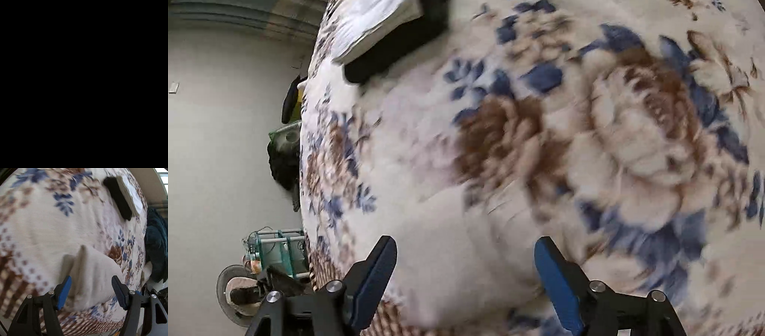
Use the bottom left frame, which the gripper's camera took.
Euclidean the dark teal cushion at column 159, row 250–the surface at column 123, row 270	0.607 metres
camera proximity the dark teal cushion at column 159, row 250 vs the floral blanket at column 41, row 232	the floral blanket
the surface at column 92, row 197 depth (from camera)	0.228 metres
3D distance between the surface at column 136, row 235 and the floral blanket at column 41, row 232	0.585 metres
